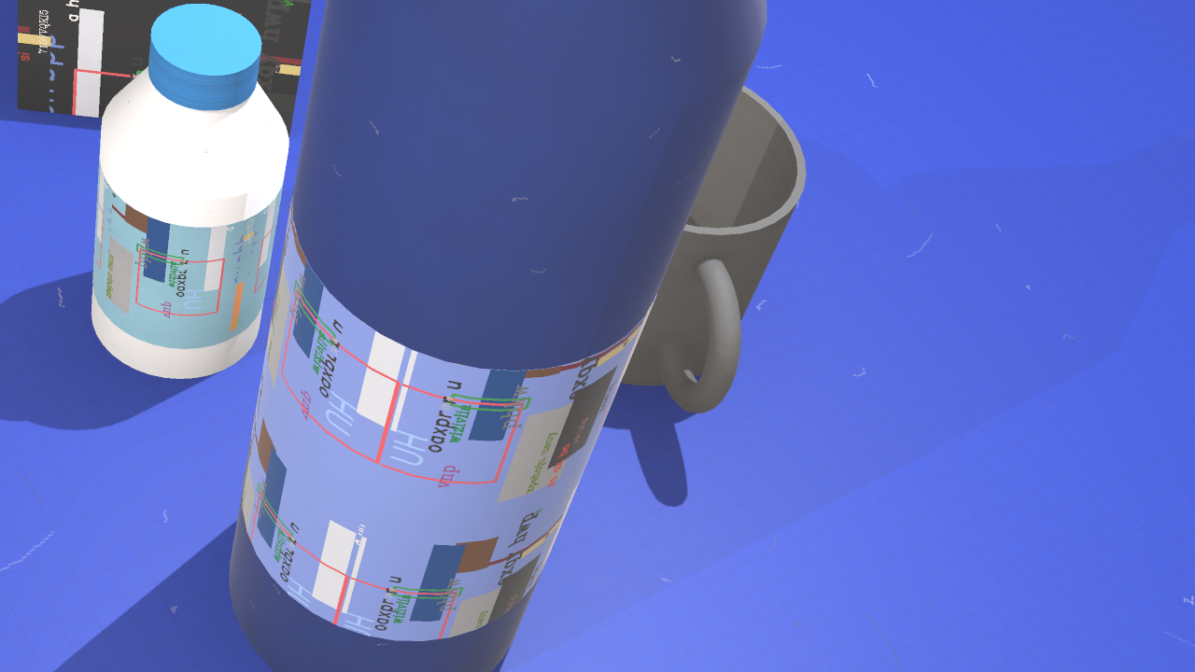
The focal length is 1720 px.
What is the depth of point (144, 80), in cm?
48.4
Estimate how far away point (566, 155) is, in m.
0.328
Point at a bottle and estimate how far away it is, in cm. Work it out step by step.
Position in the image: (188, 199)
Endpoints: (98, 185), (280, 197)
Size in the image = sqrt((280 - 98)^2 + (197 - 185)^2) = 182 px
Real size: about 5.2 cm
Distance = focal length * real size / size in the image = 1720 * 5.2 / 182 = 49.1 cm
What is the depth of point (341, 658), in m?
0.467
